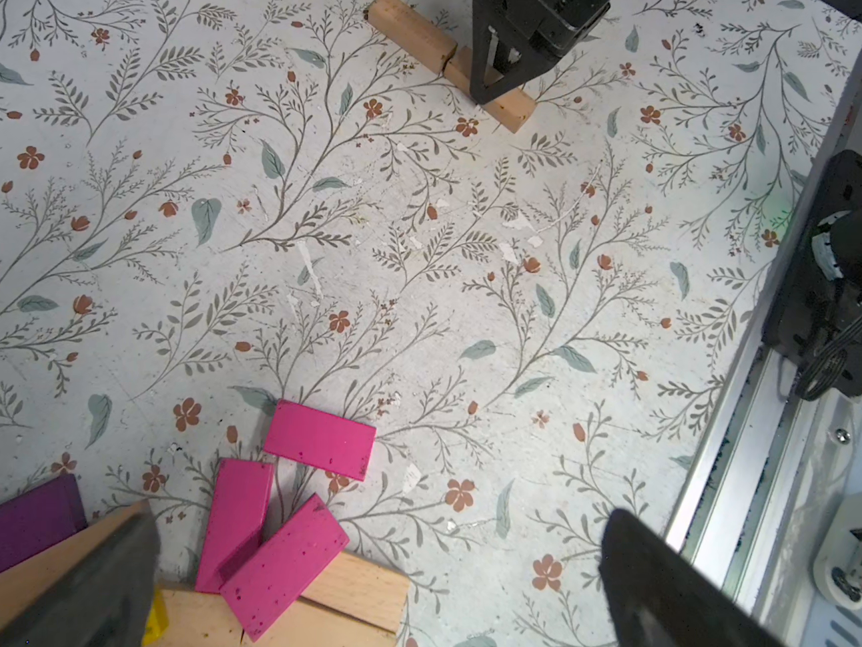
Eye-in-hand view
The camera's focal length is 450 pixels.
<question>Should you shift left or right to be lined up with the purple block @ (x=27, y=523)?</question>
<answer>Left</answer>
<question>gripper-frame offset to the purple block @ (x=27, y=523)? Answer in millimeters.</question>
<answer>Left 178 mm, down 120 mm, forward 89 mm</answer>
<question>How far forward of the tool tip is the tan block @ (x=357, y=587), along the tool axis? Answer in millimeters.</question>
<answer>78 mm</answer>
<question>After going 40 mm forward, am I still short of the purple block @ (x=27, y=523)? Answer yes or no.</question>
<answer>Yes</answer>
